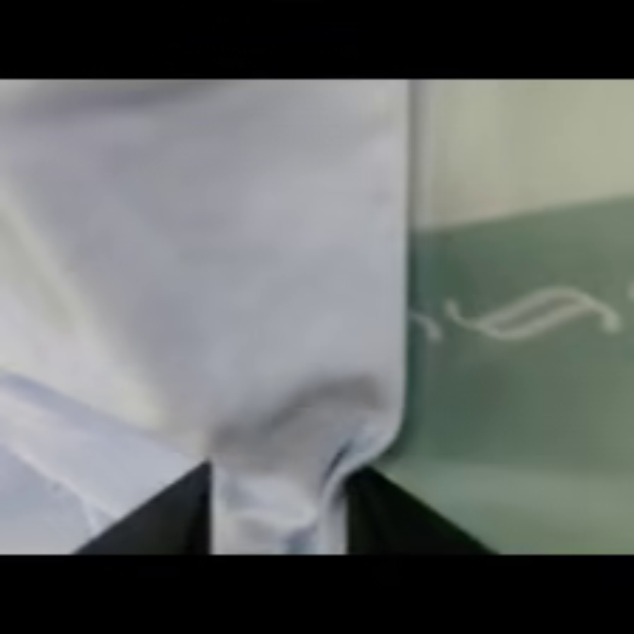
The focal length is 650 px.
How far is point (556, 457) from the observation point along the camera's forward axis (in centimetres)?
14.5

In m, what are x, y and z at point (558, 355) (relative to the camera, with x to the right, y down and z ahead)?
(0.059, 0.001, 0.134)

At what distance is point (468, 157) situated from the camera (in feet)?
0.412

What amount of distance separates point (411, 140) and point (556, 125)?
1.02 inches

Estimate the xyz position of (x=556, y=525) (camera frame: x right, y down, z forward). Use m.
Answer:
(0.065, 0.040, 0.151)

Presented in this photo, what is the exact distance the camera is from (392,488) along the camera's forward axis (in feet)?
0.555

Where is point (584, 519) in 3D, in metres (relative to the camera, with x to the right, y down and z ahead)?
(0.070, 0.038, 0.147)

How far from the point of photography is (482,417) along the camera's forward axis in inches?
5.87

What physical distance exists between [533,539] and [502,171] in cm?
8.7

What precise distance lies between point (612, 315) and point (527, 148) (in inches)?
1.42

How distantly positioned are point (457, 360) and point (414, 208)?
0.118 feet

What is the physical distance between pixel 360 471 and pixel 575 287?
0.081 metres

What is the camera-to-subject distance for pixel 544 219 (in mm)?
124

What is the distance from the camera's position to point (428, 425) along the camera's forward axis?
0.157 meters

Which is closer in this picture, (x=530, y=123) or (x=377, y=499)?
(x=530, y=123)

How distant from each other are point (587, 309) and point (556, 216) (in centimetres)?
2.0

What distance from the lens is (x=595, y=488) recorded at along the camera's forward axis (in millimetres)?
142

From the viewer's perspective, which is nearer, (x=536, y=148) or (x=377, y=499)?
(x=536, y=148)

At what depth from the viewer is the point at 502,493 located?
15.6 cm

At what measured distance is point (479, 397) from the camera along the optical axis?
147 millimetres
